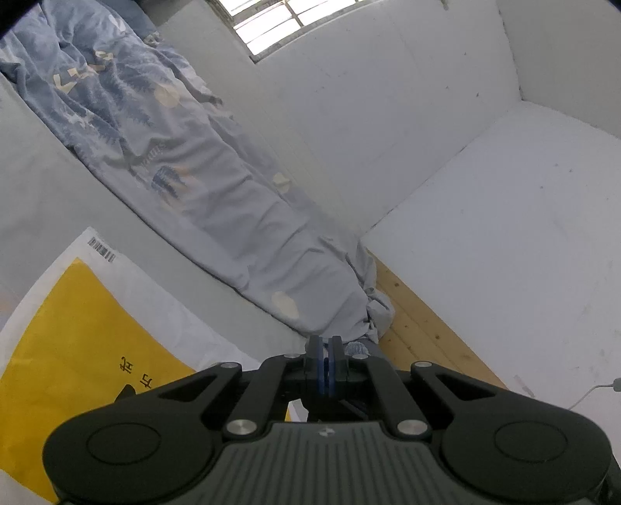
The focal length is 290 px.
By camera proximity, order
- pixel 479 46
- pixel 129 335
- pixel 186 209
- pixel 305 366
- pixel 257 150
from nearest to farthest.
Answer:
pixel 305 366 → pixel 129 335 → pixel 186 209 → pixel 257 150 → pixel 479 46

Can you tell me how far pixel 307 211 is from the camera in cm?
122.4

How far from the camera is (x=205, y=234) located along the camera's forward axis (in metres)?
0.659

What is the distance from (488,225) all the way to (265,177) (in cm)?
114.0

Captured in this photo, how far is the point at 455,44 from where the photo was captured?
1.258m

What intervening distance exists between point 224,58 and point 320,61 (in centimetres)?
44.6

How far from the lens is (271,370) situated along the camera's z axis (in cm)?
9.3

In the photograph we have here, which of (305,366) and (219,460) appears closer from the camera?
(219,460)

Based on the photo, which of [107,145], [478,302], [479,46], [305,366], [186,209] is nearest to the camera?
[305,366]

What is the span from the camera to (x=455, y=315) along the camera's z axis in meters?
1.194

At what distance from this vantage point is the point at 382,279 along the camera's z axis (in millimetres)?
1448

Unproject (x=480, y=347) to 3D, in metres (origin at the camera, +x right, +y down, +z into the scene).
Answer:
(0.644, 0.312, 1.062)

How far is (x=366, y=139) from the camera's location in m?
1.428

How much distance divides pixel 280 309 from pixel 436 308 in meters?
0.792

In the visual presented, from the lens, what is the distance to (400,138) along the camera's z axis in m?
1.509

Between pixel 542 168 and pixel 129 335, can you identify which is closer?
pixel 129 335

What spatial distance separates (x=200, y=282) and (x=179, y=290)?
84 millimetres

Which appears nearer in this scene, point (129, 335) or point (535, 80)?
point (129, 335)

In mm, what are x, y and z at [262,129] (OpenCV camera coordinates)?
(-283, -639, 1168)

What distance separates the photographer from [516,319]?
1.043 metres

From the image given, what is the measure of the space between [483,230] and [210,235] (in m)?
1.312

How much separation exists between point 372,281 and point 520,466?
4.359ft

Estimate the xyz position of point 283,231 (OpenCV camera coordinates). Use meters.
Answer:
(-0.135, -0.130, 0.913)
